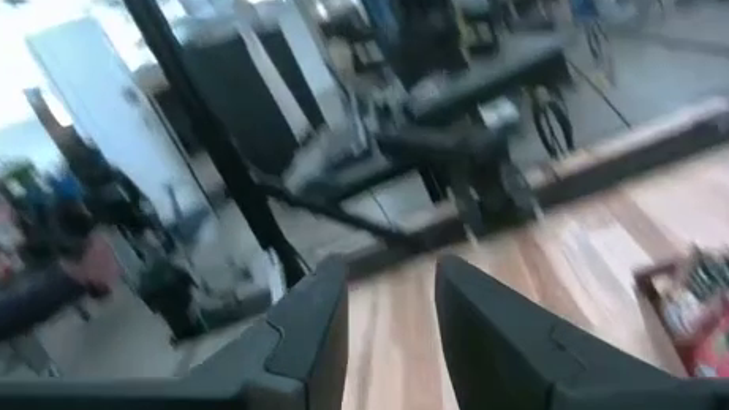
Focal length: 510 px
1. Distance from camera to the spot at (244, 114): does it exceed 1.7 metres? Return a boolean.
True
2. closer one? the spot at (570, 288) / the spot at (627, 102)
The spot at (570, 288).
3. Which is the closer of the two, the spot at (361, 195) or the spot at (84, 119)?
The spot at (361, 195).
4. Distance from camera to the spot at (209, 56): does it exceed 6 metres? Return a boolean.
False
5. Please estimate how far the spot at (570, 288) lies from the spot at (209, 56).
Approx. 4.03 metres.
